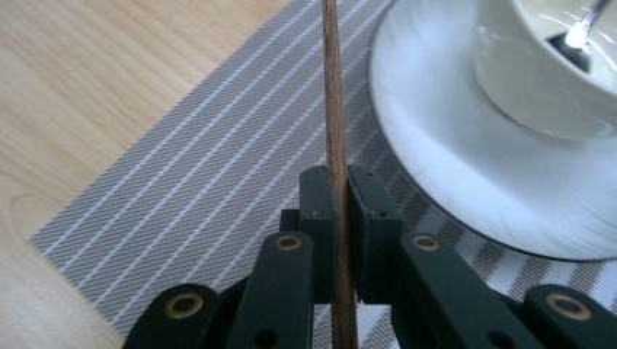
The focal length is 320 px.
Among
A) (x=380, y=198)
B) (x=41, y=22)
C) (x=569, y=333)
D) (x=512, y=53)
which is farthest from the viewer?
(x=41, y=22)

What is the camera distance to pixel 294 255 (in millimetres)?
69

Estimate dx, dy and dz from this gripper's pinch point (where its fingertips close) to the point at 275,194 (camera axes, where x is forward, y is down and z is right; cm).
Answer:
(6.0, 0.2, -2.6)

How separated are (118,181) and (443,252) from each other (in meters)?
0.169

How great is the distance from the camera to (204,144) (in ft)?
0.590

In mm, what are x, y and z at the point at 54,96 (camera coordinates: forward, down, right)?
(186, -47, -150)

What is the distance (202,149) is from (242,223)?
49mm

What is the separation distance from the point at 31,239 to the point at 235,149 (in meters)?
0.113

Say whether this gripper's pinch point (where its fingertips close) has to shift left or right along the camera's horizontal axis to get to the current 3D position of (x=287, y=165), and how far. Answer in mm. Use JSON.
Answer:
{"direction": "left", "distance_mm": 20}

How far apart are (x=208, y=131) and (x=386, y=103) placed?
0.102 m

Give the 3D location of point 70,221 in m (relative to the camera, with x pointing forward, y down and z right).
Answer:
(0.164, 0.025, -0.124)

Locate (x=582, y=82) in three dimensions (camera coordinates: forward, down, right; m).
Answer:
(0.116, -0.035, 0.102)

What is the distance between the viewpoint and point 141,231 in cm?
16.4

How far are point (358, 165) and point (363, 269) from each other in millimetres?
105

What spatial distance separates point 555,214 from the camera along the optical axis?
165 millimetres

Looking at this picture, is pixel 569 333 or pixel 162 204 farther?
pixel 162 204

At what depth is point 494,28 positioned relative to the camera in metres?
0.140

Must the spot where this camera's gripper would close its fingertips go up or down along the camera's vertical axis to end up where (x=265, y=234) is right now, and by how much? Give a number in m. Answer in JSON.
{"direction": "down", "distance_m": 0.023}

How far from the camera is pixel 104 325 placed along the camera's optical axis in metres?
0.150

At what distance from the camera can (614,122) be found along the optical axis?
0.420 ft

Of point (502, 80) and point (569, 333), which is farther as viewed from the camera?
point (502, 80)

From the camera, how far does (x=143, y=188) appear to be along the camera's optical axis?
171 millimetres

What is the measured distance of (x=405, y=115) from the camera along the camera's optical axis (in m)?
0.180

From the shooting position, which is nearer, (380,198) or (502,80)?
(380,198)

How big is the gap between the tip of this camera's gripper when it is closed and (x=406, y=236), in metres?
0.041

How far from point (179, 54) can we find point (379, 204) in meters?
0.173

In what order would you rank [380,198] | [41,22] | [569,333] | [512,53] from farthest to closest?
[41,22] > [512,53] > [380,198] > [569,333]
